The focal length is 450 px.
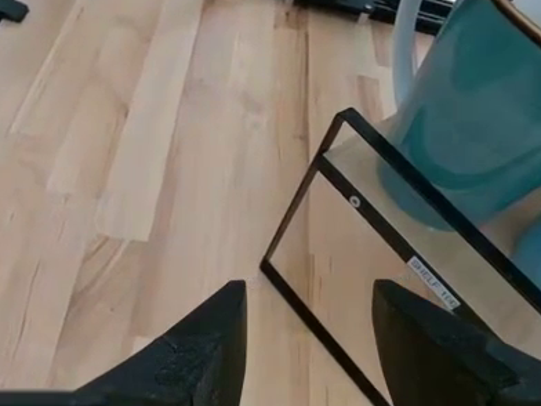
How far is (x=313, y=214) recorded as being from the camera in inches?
16.79

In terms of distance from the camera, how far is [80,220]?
0.367 m

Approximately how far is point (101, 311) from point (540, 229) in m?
0.293

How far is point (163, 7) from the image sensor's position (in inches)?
21.65

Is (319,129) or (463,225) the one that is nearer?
(463,225)

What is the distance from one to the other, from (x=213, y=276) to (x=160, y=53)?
0.276 metres

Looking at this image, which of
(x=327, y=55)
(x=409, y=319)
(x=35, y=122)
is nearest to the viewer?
(x=409, y=319)

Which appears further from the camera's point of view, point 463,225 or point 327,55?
point 327,55

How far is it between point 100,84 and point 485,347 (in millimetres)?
459

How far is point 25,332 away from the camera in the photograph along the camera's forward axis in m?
0.308

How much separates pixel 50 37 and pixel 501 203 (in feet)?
1.516

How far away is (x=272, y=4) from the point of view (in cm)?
61.0

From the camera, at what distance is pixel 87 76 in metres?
0.458

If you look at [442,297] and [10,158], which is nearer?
[442,297]

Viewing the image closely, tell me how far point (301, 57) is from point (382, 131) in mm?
305

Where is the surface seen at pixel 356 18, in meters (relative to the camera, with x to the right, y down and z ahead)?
(0.122, -0.259, 0.640)

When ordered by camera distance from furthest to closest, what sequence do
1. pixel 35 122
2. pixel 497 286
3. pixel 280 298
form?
pixel 35 122
pixel 280 298
pixel 497 286

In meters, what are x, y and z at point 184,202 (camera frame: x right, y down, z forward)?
(-0.077, 0.000, 0.401)

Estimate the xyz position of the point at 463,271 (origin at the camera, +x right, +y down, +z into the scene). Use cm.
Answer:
(9.8, 3.5, 22.6)

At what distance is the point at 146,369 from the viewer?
0.062m

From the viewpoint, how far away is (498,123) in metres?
0.197

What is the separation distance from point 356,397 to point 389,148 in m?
0.205

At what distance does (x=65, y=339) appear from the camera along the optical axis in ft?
1.022
